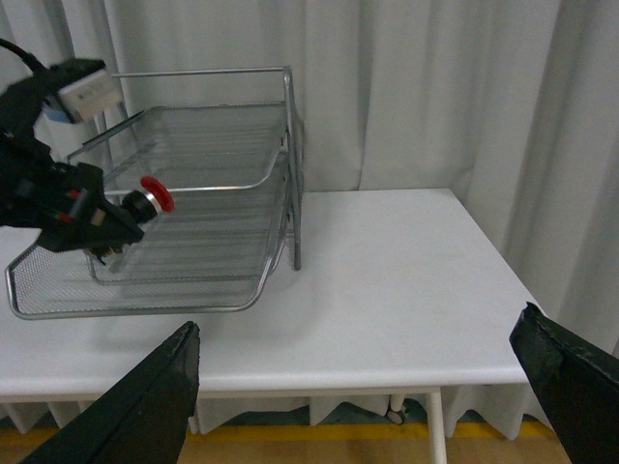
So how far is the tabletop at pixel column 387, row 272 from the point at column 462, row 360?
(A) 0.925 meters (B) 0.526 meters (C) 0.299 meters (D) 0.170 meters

D

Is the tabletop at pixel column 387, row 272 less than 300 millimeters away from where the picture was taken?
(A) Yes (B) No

B

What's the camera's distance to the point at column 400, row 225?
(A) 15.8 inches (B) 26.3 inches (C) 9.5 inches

B

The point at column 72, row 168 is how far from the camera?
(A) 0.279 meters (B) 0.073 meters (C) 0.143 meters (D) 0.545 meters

A

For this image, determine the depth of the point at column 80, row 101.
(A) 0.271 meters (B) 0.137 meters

A

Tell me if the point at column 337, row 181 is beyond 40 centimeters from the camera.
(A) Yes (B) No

A

